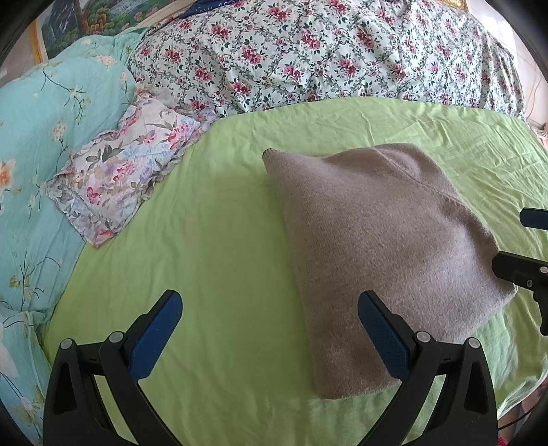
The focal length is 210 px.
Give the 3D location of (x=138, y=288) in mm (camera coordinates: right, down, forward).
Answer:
(-199, 88, 270)

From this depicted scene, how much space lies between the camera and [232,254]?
0.903 feet

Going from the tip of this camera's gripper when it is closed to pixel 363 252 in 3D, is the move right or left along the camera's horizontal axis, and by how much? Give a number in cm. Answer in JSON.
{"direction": "right", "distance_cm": 7.9}

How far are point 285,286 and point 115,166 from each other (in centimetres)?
42.9

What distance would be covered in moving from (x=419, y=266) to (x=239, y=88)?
552mm

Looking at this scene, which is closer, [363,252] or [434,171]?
[363,252]

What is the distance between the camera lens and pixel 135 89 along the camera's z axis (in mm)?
415

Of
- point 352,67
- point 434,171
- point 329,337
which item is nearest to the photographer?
point 329,337

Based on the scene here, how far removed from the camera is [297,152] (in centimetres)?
37.8

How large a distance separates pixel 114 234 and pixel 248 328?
0.364 m

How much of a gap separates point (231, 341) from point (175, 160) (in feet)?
1.428

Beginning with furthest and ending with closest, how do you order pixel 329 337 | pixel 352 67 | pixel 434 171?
pixel 352 67, pixel 434 171, pixel 329 337

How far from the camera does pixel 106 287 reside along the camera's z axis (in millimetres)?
281

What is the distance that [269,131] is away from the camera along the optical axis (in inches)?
17.22

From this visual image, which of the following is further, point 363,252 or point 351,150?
point 351,150

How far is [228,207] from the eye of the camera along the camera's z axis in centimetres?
33.3

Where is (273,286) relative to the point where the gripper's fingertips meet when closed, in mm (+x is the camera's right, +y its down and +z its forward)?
(5, 28, 101)

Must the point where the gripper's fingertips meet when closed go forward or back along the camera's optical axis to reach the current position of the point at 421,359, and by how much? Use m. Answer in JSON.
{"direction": "back", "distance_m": 0.081}

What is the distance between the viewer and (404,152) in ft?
0.825

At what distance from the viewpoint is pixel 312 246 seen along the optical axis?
0.188 metres

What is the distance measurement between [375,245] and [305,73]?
496mm

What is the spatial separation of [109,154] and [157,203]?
7.02 inches

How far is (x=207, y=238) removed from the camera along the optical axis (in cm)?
30.3

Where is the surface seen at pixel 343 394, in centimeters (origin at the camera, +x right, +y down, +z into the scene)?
(5.8, 12.9, 12.2)

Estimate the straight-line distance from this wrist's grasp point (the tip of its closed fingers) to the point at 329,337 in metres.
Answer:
0.074

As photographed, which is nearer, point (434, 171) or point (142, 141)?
point (434, 171)

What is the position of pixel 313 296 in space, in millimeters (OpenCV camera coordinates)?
(38, 57, 172)
